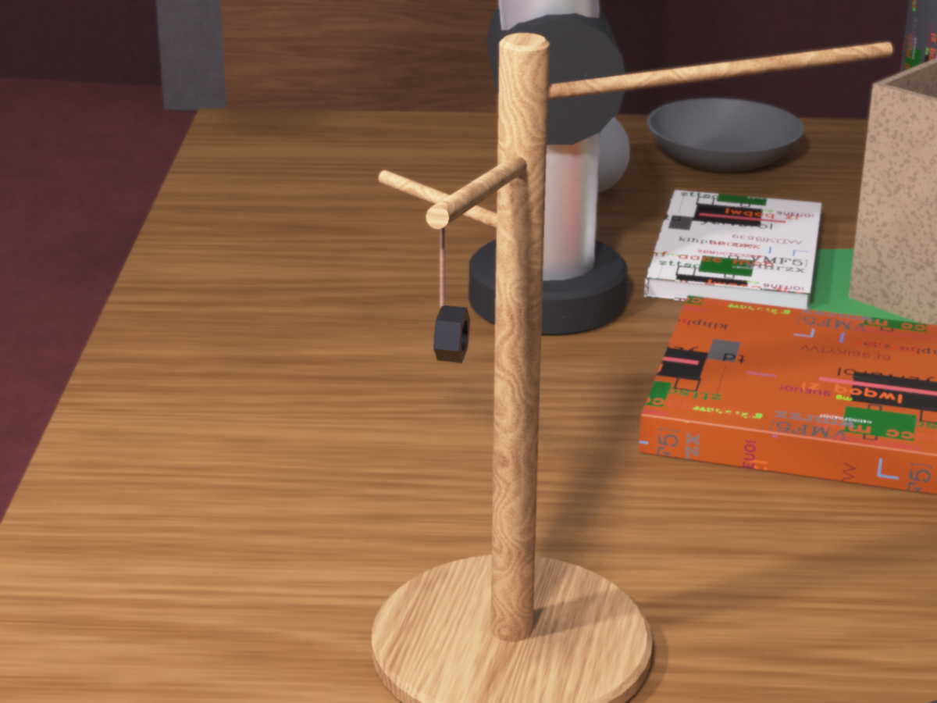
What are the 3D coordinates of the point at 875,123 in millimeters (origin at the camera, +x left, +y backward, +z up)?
(-295, -1311, 166)

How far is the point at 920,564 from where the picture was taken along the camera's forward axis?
3.474ft

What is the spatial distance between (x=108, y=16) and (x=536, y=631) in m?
3.14

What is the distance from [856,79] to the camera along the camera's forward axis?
370.0 centimetres

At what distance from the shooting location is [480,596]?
1.00 meters

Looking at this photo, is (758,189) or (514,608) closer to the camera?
(514,608)

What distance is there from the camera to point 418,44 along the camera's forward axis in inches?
117.92

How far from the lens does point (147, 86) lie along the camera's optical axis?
12.925 ft

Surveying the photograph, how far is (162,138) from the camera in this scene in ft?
11.99

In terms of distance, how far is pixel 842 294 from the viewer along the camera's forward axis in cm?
138.4

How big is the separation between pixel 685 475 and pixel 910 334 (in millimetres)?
223

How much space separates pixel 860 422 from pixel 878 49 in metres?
0.33

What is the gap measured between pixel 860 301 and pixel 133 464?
56.7 centimetres

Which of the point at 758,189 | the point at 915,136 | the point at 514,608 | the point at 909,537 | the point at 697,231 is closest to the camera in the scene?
the point at 514,608

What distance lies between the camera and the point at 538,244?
0.86 meters

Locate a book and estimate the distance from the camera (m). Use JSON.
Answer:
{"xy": [735, 249], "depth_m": 1.417}

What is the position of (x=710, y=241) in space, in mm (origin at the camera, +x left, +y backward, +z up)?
(-191, -1430, 87)

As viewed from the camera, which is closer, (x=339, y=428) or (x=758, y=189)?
(x=339, y=428)
